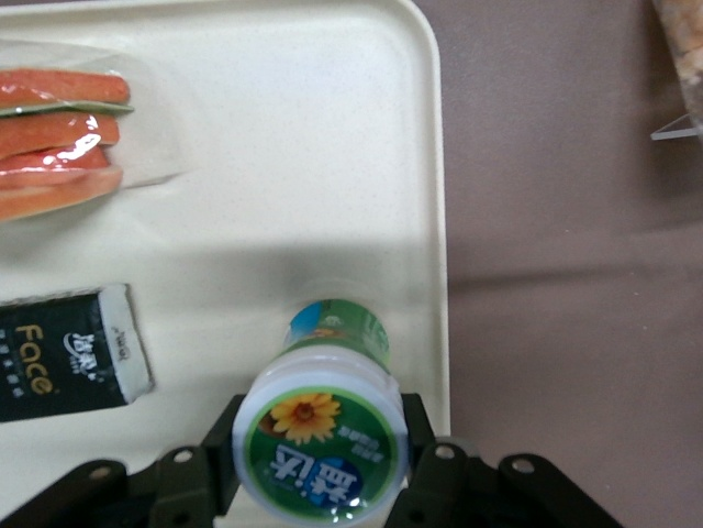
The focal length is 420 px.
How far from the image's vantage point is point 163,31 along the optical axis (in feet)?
0.602

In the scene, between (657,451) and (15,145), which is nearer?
(15,145)

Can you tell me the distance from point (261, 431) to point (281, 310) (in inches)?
3.39

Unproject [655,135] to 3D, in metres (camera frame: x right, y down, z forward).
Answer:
(0.133, -0.057, 0.186)

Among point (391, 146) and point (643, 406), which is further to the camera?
point (643, 406)

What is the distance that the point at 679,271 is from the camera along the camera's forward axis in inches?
7.81

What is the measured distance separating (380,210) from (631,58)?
0.126 m

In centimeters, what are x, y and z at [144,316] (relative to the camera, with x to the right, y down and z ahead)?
(-10.4, 2.5, 20.6)

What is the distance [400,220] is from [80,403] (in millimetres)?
165

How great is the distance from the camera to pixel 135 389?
195mm

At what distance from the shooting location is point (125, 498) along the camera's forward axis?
0.097 metres

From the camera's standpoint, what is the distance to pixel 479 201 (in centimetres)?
19.6

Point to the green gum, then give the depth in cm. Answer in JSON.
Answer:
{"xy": [320, 436], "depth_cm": 12.4}

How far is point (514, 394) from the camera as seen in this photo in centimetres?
21.3

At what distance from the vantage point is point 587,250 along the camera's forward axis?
7.81 inches

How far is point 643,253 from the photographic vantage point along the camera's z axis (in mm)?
197

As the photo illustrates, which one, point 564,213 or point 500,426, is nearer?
point 564,213

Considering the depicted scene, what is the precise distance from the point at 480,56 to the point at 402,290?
0.362ft
